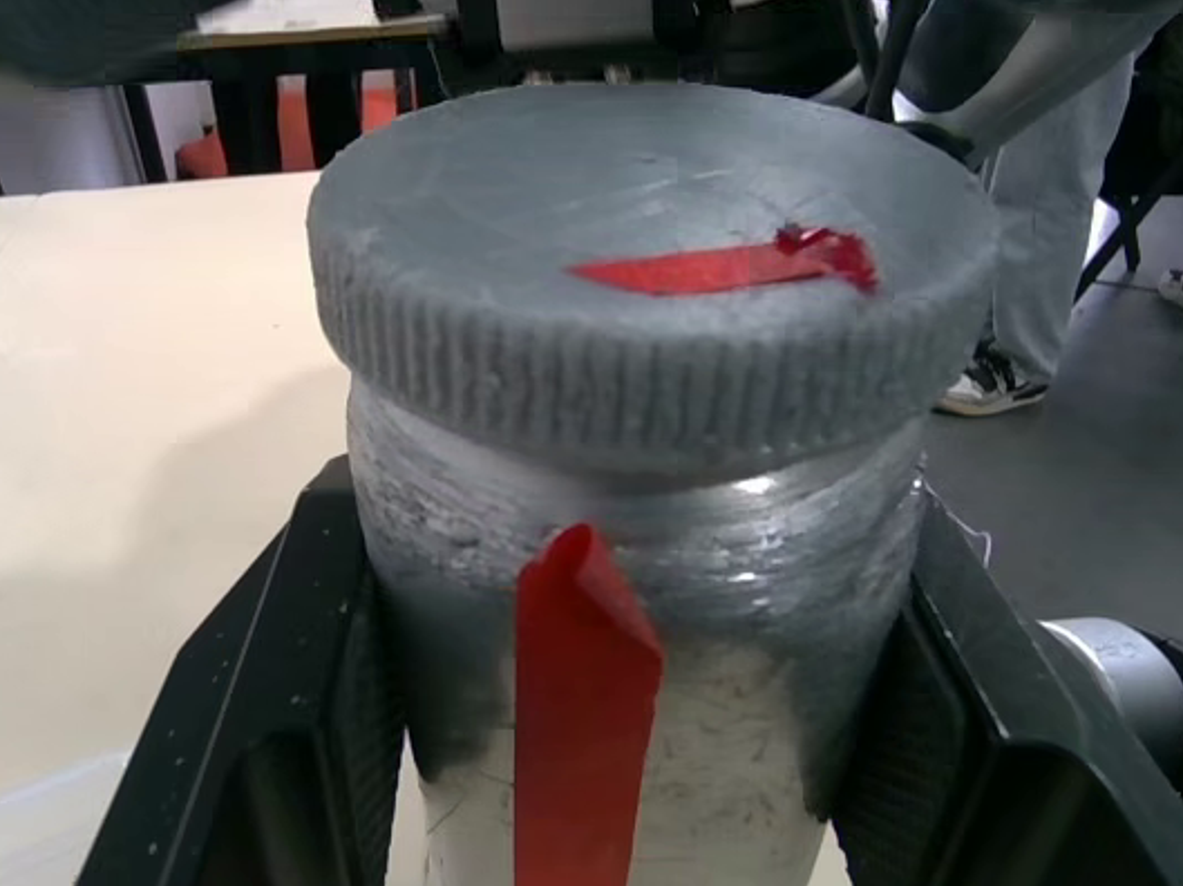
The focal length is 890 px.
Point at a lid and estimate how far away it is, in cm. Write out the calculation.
Location: (490, 195)
Edge pixels: (316, 277), (989, 277)
Size in the image = 989 - 316 = 673 px
Real size ~ 4.5 cm
Distance from the camera = focal length * real size / size in the image = 890 * 4.5 / 673 = 6.0 cm
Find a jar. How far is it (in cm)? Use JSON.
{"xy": [651, 766], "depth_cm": 6.3}
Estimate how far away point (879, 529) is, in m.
0.06
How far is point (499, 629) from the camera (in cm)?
6.2
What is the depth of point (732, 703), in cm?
6.1
